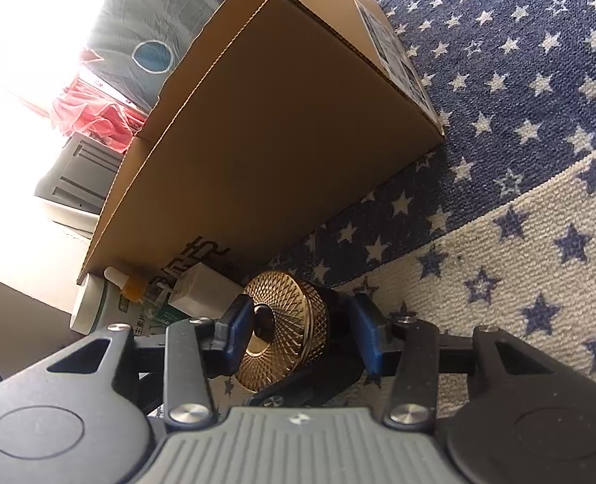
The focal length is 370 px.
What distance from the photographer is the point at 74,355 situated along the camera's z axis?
0.234 feet

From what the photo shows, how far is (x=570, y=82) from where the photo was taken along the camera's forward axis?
129 mm

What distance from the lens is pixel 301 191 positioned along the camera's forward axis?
0.219m

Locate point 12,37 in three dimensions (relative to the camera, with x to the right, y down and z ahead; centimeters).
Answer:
(-200.4, -137.7, 172.8)

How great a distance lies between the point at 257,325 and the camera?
15.3 centimetres

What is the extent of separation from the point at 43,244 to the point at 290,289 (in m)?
1.290

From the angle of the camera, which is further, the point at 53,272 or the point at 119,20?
the point at 119,20

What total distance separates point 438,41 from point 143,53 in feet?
6.642

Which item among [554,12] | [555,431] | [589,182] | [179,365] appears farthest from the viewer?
[554,12]

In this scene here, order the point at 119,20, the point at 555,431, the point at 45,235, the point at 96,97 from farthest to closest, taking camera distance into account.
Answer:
the point at 96,97 → the point at 119,20 → the point at 45,235 → the point at 555,431

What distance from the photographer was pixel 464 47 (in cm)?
20.2

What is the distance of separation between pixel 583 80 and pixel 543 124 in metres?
0.032

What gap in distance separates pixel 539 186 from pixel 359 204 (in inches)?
4.51

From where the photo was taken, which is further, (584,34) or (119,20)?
(119,20)

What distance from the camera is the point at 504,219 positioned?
0.140 m

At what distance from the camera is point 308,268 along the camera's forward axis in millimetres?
239

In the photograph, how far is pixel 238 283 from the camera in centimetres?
30.7

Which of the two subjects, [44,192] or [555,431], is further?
[44,192]

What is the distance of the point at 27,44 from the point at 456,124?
283.7 centimetres

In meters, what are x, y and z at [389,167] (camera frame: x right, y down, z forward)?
(0.052, -0.042, 0.205)

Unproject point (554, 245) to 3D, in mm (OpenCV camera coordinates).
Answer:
(97, 3, 118)

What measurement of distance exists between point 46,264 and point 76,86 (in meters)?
1.447

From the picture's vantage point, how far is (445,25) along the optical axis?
0.741ft
